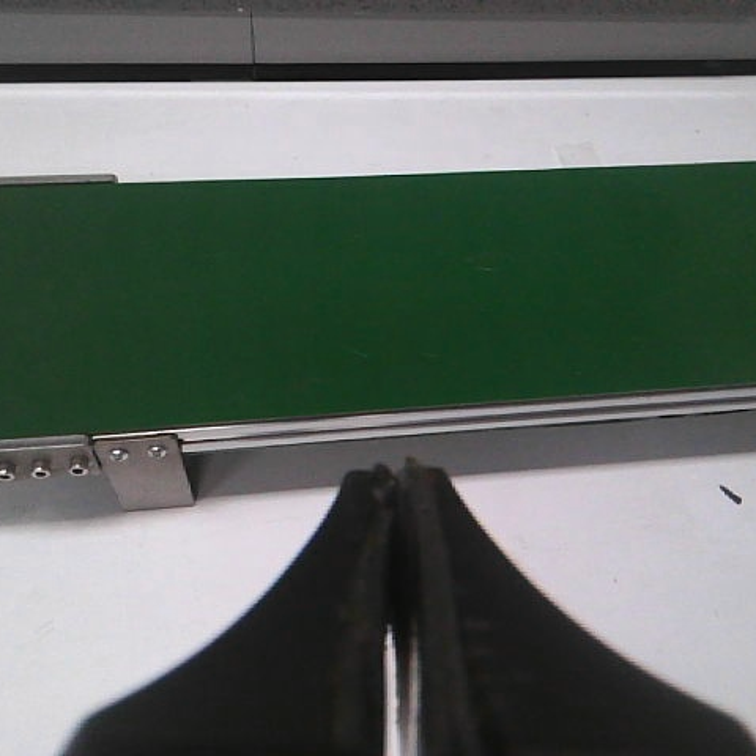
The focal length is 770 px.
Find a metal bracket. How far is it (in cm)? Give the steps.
Location: (145, 468)
Edge pixels: (108, 474), (183, 468)
Size in the image = sqrt((183 - 108)**2 + (474 - 468)**2) = 75 px
Actual size ~ 3.2 cm
Depth = focal length * actual size / size in the image = 770 * 3.2 / 75 = 32.9 cm
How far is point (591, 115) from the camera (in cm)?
57.6
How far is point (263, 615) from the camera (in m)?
0.077
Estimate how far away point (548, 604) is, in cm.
8.0
